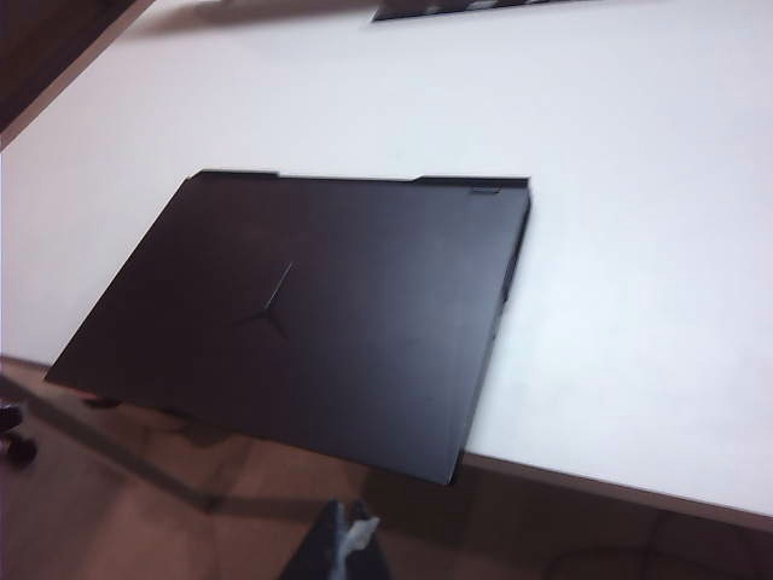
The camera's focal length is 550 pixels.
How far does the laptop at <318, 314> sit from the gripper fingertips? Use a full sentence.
The distance from the fingertips to the laptop at <318, 314> is 13.2 inches.
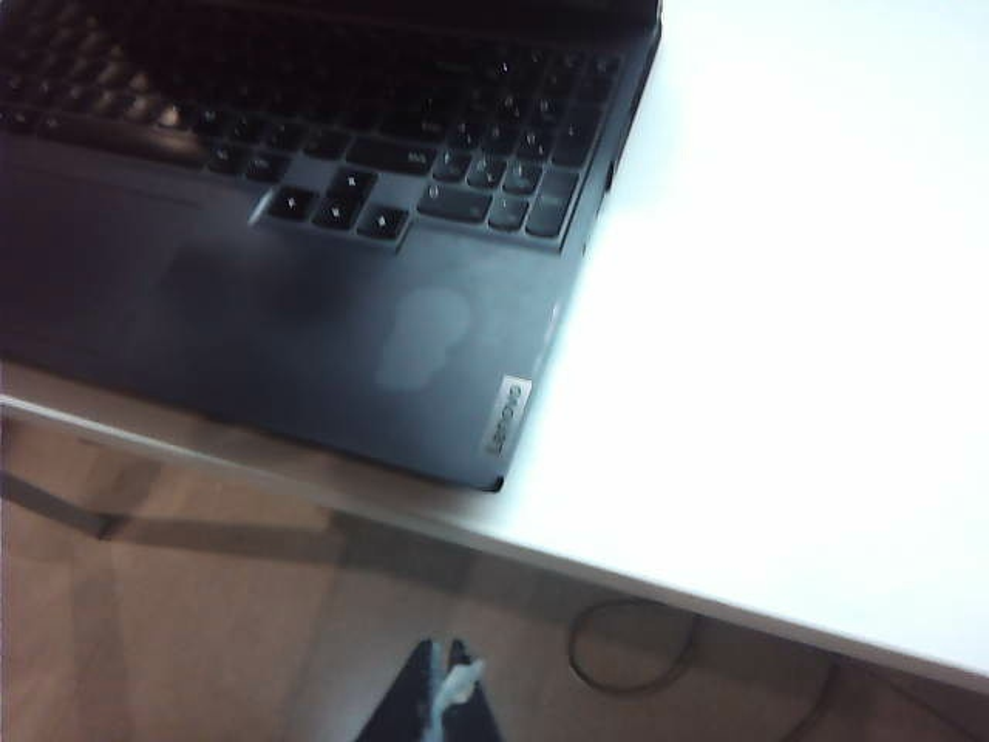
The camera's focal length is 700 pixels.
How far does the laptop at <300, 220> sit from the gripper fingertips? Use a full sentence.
The distance from the fingertips to the laptop at <300, 220> is 9.1 inches.
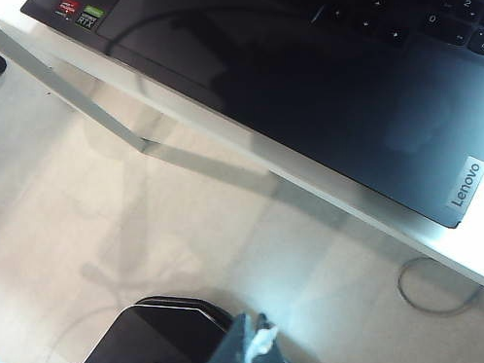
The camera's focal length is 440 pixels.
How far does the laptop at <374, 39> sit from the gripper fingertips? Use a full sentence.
The distance from the fingertips to the laptop at <374, 39> is 8.8 inches.
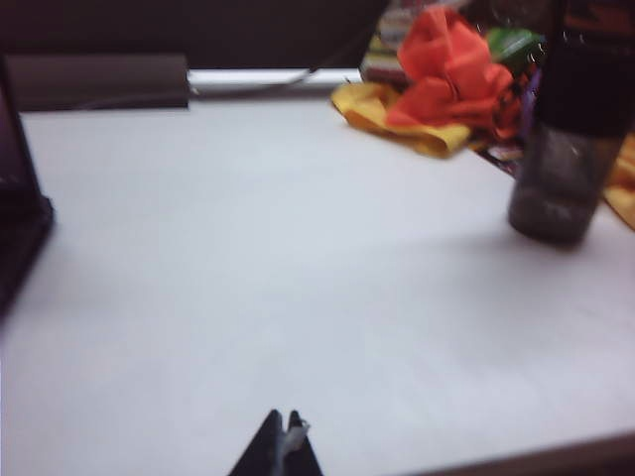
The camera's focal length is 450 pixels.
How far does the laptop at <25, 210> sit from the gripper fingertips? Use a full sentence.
The distance from the fingertips to the laptop at <25, 210> is 13.9 inches.
